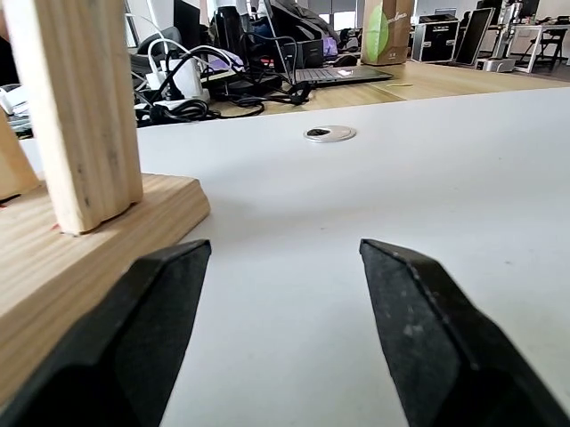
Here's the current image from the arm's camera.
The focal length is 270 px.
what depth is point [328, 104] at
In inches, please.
That's 18.9 inches.

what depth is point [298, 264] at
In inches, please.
That's 5.4 inches.

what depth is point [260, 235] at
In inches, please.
That's 6.3 inches.

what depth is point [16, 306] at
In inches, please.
That's 3.6 inches.

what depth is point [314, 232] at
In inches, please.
That's 6.2 inches.

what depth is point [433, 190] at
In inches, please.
That's 7.3 inches.

